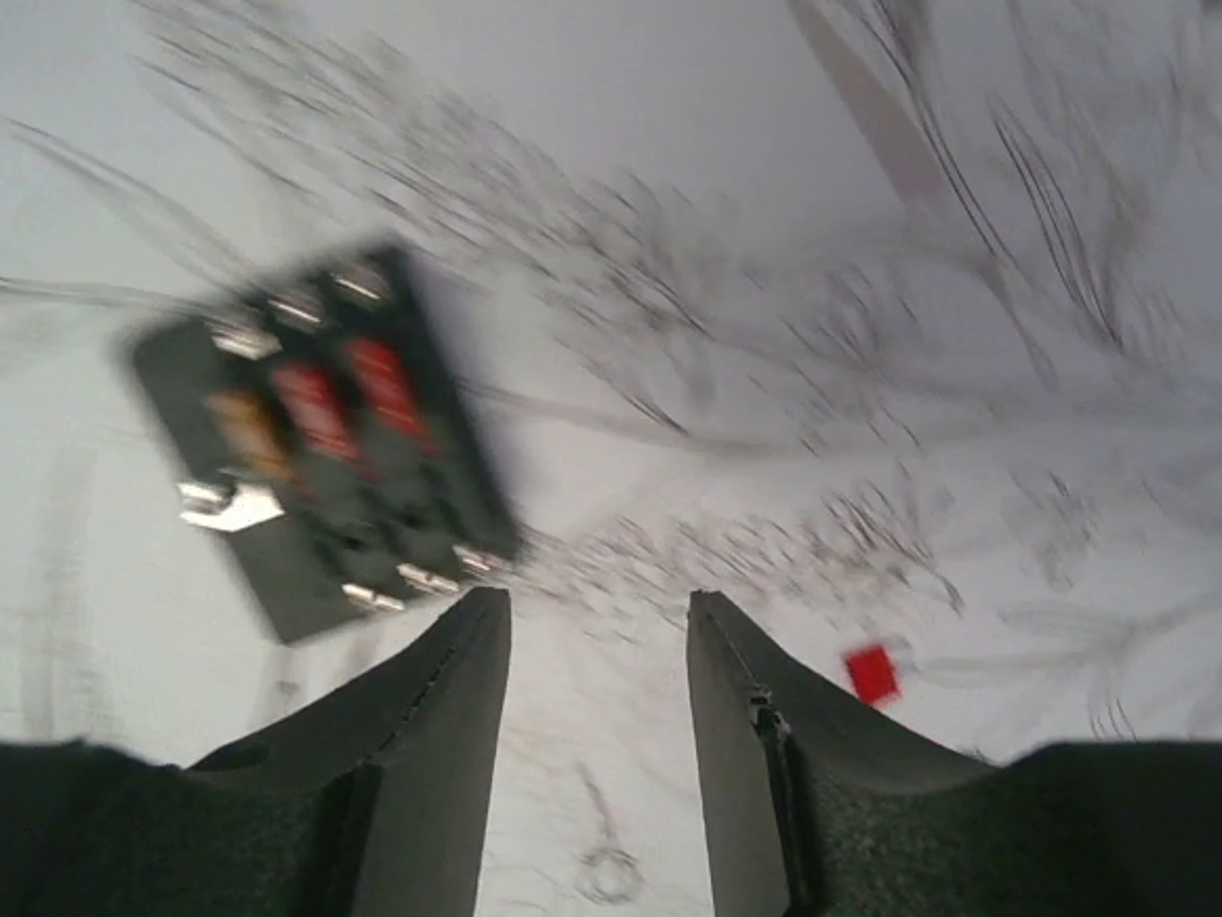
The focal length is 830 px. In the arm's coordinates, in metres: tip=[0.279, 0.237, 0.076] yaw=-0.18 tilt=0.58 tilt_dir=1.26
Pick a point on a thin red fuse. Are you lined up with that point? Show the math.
Thin red fuse: pixel (377, 367)
Spot straight below the gripper: (566, 500)
Offset right in the picture ≈ -0.041 m
Offset up in the picture ≈ 0.038 m
Picture right, in the arm's axes = (cos(yaw), sin(yaw)) = (cos(-0.18), sin(-0.18)) = (0.984, -0.179)
Picture up, in the arm's axes = (-sin(yaw), cos(yaw)) = (0.179, 0.984)
Move = offset right × picture right + offset up × picture up = -0.041 × (0.984, -0.179) + 0.038 × (0.179, 0.984) = (-0.034, 0.045) m
New position = tip + move = (0.279, 0.237) + (-0.034, 0.045) = (0.245, 0.282) m
Distance to move = √((-0.034)² + 0.045²) = 0.056 m
Lined up (within 0.02 m)? 0.056 ≥ 0.02, so no
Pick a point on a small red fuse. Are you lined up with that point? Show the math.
Small red fuse: pixel (871, 671)
Spot straight below the gripper: (566, 500)
Offset right in the picture ≈ 0.087 m
Offset up in the picture ≈ -0.054 m
Picture right, in the arm's axes = (cos(yaw), sin(yaw)) = (cos(-0.18), sin(-0.18)) = (0.984, -0.179)
Picture up, in the arm's axes = (-sin(yaw), cos(yaw)) = (0.179, 0.984)
Move = offset right × picture right + offset up × picture up = 0.087 × (0.984, -0.179) + (-0.054) × (0.179, 0.984) = (0.076, -0.069) m
New position = tip + move = (0.279, 0.237) + (0.076, -0.069) = (0.355, 0.168) m
Distance to move = √(0.076² + (-0.069)²) = 0.103 m
Lined up (within 0.02 m)? 0.103 ≥ 0.02, so no
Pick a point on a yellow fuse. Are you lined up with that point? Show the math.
Yellow fuse: pixel (240, 415)
Spot straight below the gripper: (566, 500)
Offset right in the picture ≈ -0.069 m
Offset up in the picture ≈ 0.029 m
Picture right, in the arm's axes = (cos(yaw), sin(yaw)) = (cos(-0.18), sin(-0.18)) = (0.984, -0.179)
Picture up, in the arm's axes = (-sin(yaw), cos(yaw)) = (0.179, 0.984)
Move = offset right × picture right + offset up × picture up = -0.069 × (0.984, -0.179) + 0.029 × (0.179, 0.984) = (-0.063, 0.041) m
New position = tip + move = (0.279, 0.237) + (-0.063, 0.041) = (0.216, 0.278) m
Distance to move = √((-0.063)² + 0.041²) = 0.075 m
Lined up (within 0.02 m)? 0.075 ≥ 0.02, so no
